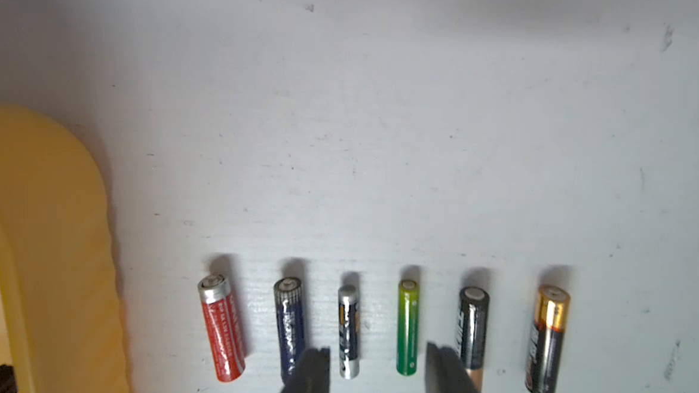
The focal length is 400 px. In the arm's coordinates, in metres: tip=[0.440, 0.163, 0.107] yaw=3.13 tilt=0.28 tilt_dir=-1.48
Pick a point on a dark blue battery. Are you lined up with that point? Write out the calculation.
Dark blue battery: at (286, 289)
Going straight down, the gripper lands at: (379, 216)
Gap right in the image: about -0.042 m
Gap up in the image: about -0.030 m
Image right, in the arm's axes = (cos(yaw), sin(yaw)) = (cos(3.13), sin(3.13)) = (-1.000, 0.012)
Image up, in the arm's axes = (-sin(yaw), cos(yaw)) = (-0.012, -1.000)
Move = gap right * image right + gap up * image up = -0.042 * (-1.000, 0.012) + (-0.030) * (-0.012, -1.000) = (0.042, 0.029) m
Target = tip + move = (0.440, 0.163) + (0.042, 0.029) = (0.482, 0.192) m
Distance to move = sqrt(0.042^2 + 0.029^2) = 0.051 m
Lined up (within 0.02 m)? 0.051 >= 0.02, so no
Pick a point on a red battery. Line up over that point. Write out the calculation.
Red battery: at (223, 322)
Going straight down, the gripper lands at: (379, 216)
Gap right in the image: about -0.071 m
Gap up in the image: about -0.046 m
Image right, in the arm's axes = (cos(yaw), sin(yaw)) = (cos(3.13), sin(3.13)) = (-1.000, 0.012)
Image up, in the arm's axes = (-sin(yaw), cos(yaw)) = (-0.012, -1.000)
Move = gap right * image right + gap up * image up = -0.071 * (-1.000, 0.012) + (-0.046) * (-0.012, -1.000) = (0.072, 0.045) m
Target = tip + move = (0.440, 0.163) + (0.072, 0.045) = (0.512, 0.208) m
Distance to move = sqrt(0.072^2 + 0.045^2) = 0.085 m
Lined up before moving (within 0.02 m)? 0.085 >= 0.02, so no
